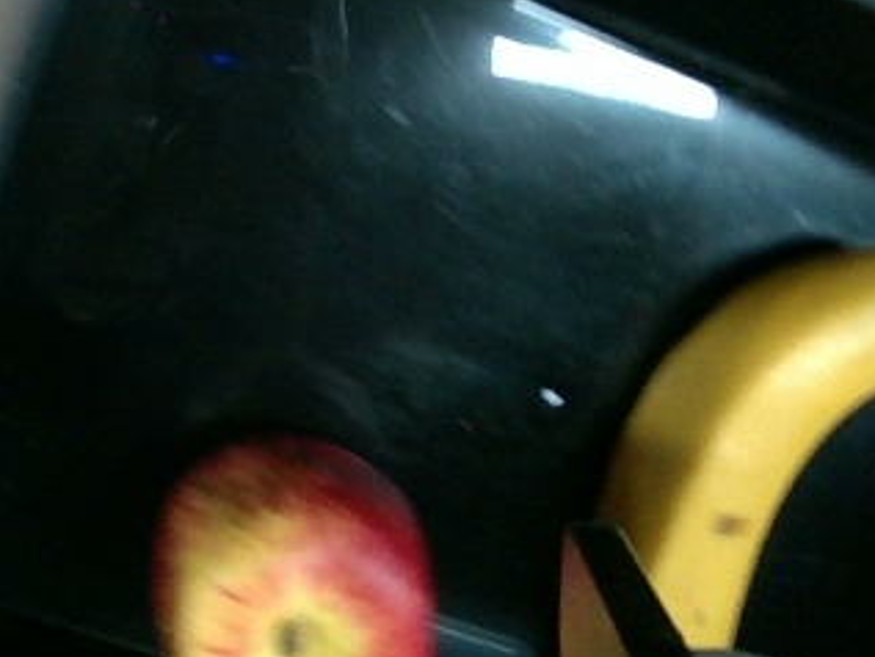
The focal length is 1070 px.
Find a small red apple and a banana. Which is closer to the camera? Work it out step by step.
Small red apple: pixel (291, 559), depth: about 24.2 cm
Banana: pixel (843, 324), depth: about 27.6 cm
Depths: 24.2 < 27.6
Answer: small red apple
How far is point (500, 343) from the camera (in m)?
0.306
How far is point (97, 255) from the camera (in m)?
0.294
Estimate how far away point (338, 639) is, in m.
0.244
